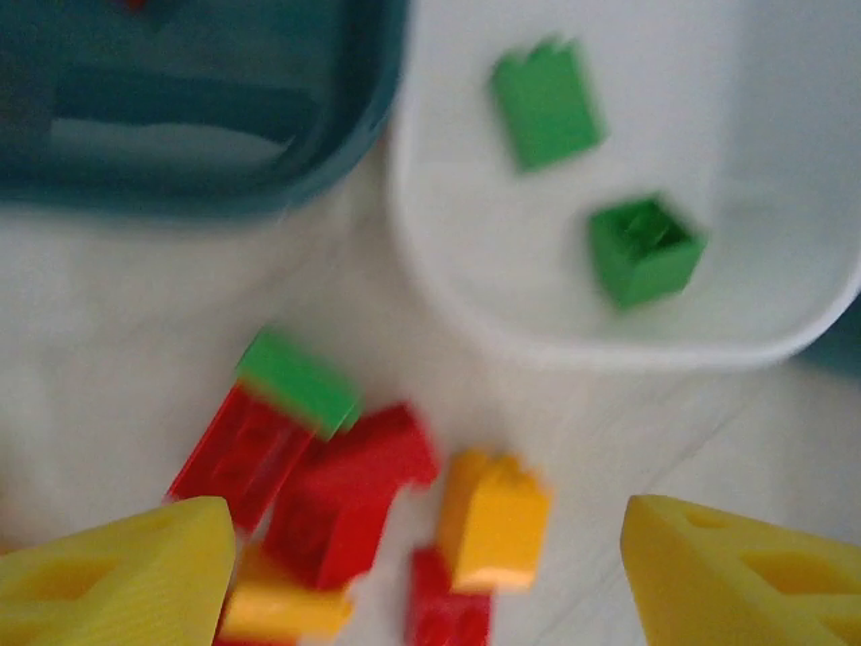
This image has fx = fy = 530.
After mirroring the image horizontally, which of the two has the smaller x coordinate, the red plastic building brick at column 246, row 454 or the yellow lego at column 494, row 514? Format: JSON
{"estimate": "the yellow lego"}
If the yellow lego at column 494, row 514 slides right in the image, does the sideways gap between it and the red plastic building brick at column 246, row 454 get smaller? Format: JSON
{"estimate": "no"}
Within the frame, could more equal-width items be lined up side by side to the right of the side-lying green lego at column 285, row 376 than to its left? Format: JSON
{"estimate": "yes"}
